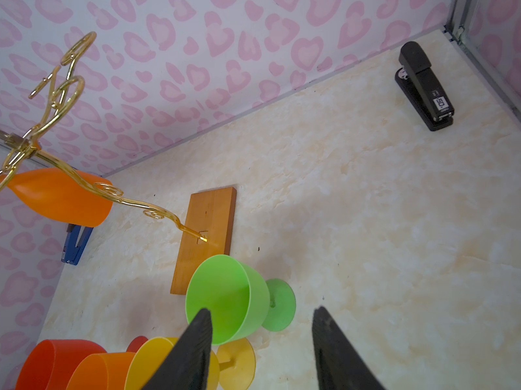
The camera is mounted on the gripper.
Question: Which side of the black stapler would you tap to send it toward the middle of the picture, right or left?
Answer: right

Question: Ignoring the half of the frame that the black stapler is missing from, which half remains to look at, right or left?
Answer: right

